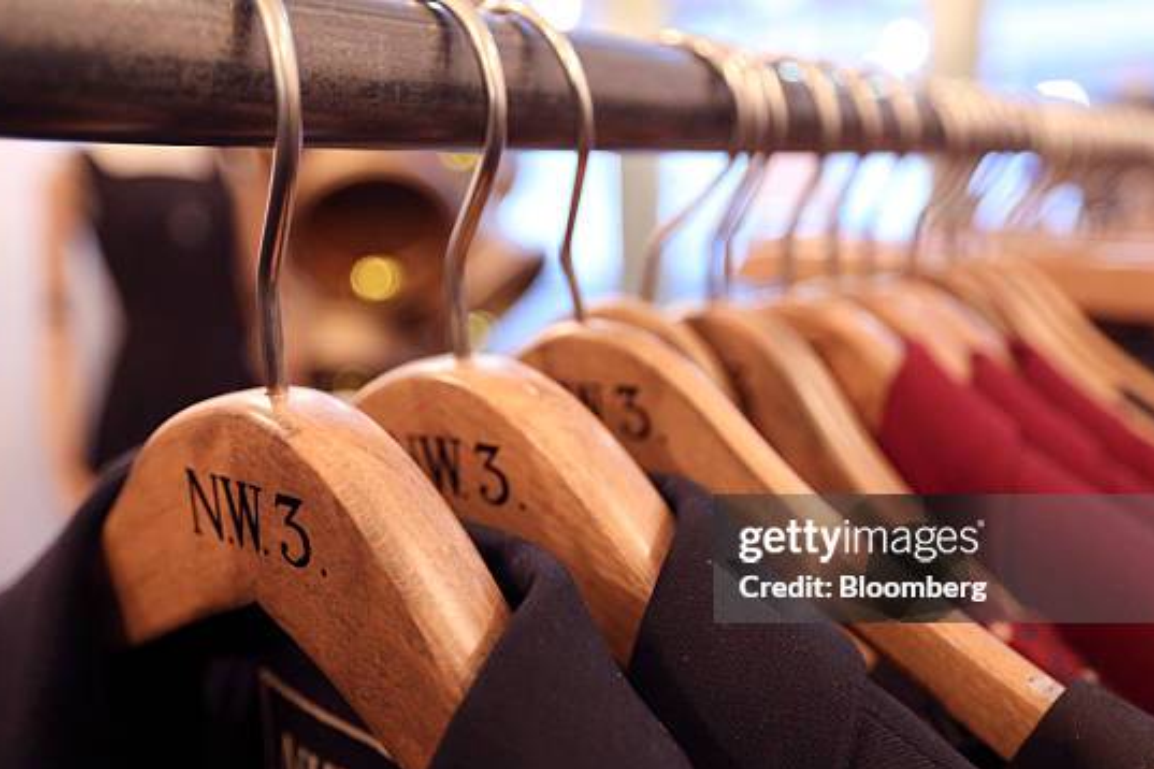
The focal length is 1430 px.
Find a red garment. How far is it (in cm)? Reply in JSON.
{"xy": [1120, 654], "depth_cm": 55.6}
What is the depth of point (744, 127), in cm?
60.9
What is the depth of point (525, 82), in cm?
50.7
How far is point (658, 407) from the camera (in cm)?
56.9
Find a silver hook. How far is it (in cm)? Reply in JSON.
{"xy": [720, 177], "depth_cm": 63.4}
